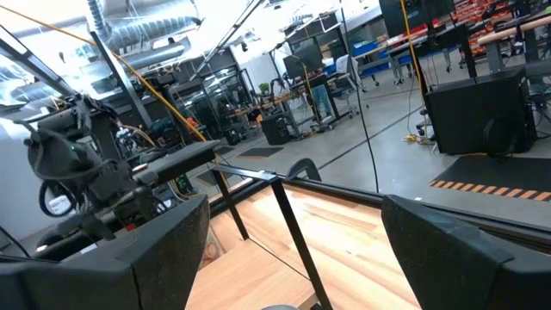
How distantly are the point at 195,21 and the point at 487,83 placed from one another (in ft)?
13.480

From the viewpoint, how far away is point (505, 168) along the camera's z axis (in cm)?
200.5

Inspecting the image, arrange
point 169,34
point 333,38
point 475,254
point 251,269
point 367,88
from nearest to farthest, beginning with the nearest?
point 475,254
point 251,269
point 169,34
point 333,38
point 367,88

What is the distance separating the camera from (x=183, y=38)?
4.924m

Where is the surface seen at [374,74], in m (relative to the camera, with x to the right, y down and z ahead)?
(2.029, -1.651, 5.572)

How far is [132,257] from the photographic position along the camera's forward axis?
0.060 m

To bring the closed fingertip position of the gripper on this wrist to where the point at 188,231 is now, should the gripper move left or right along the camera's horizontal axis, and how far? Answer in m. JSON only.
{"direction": "left", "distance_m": 0.037}

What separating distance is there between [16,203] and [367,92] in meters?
6.527

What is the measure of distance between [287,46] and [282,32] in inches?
10.64

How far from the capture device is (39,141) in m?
0.424

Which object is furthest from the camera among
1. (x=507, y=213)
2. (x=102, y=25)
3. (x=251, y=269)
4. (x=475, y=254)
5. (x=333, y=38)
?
(x=333, y=38)

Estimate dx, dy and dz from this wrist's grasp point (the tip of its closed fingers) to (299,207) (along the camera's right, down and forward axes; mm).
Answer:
(46, 96, 517)

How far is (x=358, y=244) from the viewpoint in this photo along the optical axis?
42.6cm

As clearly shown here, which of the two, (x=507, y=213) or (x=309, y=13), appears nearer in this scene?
(x=507, y=213)

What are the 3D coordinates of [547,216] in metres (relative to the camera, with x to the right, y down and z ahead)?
(1.450, 0.317, 1.466)

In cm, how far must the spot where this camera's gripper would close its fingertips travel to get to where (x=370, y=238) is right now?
36.2

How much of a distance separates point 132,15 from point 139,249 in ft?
15.781

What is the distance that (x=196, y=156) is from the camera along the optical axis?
3.665 feet

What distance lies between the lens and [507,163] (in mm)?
2052

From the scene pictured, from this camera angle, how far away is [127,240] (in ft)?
0.220

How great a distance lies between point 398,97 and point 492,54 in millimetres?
2763

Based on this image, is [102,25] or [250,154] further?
[250,154]

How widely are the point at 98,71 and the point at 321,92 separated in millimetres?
3595

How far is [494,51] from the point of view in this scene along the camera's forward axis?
7.528ft

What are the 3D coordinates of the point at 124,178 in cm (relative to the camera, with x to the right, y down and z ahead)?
(-26.7, 3.9, 49.6)

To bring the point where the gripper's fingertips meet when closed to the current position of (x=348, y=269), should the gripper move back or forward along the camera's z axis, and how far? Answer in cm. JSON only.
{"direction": "forward", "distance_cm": 27.2}

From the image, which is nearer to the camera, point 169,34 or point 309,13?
point 169,34
